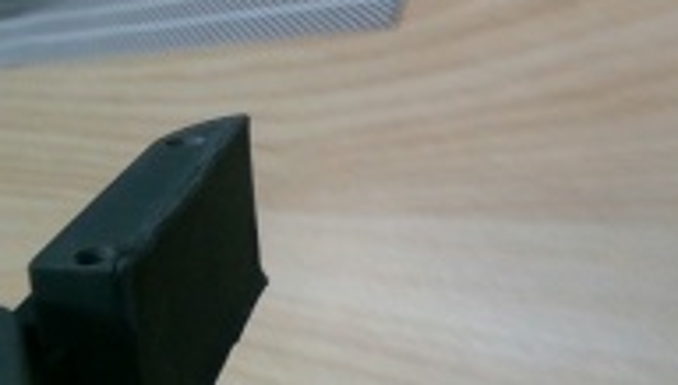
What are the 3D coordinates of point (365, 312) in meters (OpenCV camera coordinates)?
(0.007, 0.026, 0.175)

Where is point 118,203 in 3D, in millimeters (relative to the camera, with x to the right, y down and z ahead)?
(-22, 1, 82)

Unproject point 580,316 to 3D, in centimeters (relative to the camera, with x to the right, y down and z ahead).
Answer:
(4.7, 2.4, 14.7)

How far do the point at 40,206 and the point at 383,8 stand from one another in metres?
0.127

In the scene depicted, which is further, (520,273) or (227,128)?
(520,273)

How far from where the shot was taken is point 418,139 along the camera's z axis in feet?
0.635

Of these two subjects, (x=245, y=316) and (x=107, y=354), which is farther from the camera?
(x=245, y=316)

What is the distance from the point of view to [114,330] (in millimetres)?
73

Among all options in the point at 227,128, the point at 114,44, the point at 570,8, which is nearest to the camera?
the point at 227,128

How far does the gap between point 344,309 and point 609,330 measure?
6.1 centimetres

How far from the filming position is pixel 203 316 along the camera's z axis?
3.44 inches

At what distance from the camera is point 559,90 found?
177 mm

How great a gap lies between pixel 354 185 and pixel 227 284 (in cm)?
10.6

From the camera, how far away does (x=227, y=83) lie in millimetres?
249

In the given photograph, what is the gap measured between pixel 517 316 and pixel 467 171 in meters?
0.040

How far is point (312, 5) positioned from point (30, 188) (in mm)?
112

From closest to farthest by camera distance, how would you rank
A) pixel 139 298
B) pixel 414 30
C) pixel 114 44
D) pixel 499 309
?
pixel 139 298 < pixel 499 309 < pixel 414 30 < pixel 114 44

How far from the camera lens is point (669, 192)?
14.9cm

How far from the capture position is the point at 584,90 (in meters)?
0.173

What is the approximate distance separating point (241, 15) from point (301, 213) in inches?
3.72

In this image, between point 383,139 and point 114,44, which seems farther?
point 114,44

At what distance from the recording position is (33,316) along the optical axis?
0.076 metres

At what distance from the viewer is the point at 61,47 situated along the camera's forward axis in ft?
1.044
